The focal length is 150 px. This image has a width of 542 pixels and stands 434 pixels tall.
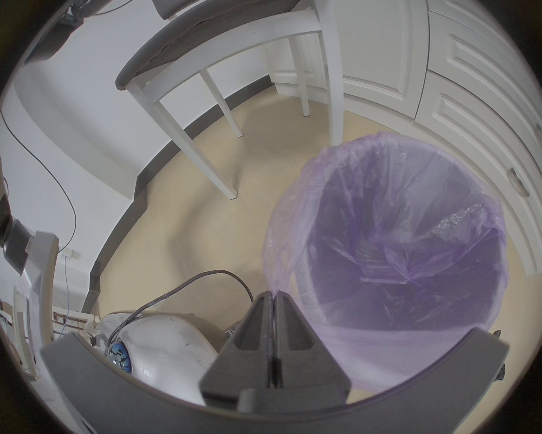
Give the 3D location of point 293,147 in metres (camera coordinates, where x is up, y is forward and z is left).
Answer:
(0.256, 0.503, -0.084)

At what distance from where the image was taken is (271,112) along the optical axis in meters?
0.68

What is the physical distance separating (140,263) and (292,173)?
78.1 cm

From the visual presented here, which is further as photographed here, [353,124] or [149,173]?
[149,173]

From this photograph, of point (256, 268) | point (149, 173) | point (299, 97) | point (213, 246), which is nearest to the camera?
point (256, 268)

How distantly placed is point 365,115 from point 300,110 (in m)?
0.30

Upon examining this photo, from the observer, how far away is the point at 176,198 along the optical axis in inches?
24.09

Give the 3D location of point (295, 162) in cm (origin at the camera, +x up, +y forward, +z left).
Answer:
(18.4, 46.9, -8.3)

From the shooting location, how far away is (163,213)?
1.978 feet

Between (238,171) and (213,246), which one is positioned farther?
(238,171)

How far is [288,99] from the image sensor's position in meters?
0.69

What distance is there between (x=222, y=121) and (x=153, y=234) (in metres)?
0.79

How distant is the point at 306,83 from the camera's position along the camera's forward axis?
54.1 centimetres

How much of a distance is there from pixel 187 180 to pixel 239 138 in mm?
322

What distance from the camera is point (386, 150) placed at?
0.12 metres

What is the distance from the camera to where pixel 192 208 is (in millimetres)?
539

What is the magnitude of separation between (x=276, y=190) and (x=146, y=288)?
657 millimetres

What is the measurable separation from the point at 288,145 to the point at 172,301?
0.69m

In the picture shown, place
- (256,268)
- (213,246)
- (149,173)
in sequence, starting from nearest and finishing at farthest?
(256,268) < (213,246) < (149,173)

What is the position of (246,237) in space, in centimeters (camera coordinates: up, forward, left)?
(-5.6, 40.6, 6.8)

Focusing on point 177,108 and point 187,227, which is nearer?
point 187,227

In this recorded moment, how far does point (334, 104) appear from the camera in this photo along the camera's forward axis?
0.730ft

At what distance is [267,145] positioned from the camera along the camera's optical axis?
0.55 metres
